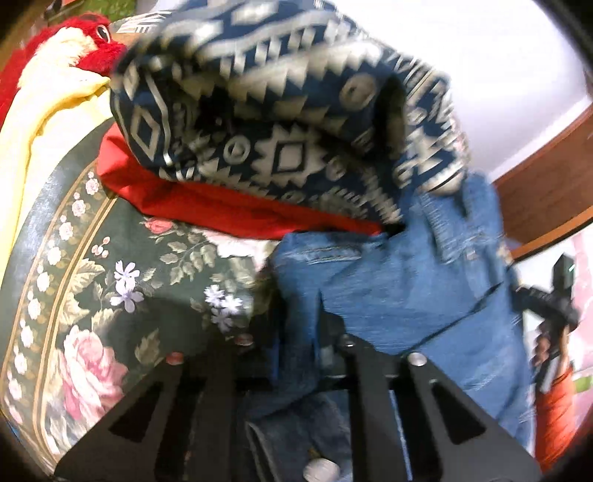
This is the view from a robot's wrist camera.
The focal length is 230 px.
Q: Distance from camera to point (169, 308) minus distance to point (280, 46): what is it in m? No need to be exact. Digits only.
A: 0.06
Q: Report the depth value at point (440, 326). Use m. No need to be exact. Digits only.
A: 0.15
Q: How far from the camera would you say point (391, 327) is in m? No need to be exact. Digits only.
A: 0.14
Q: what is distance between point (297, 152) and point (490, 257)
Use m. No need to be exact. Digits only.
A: 0.25
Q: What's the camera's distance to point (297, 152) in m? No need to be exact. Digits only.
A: 0.10
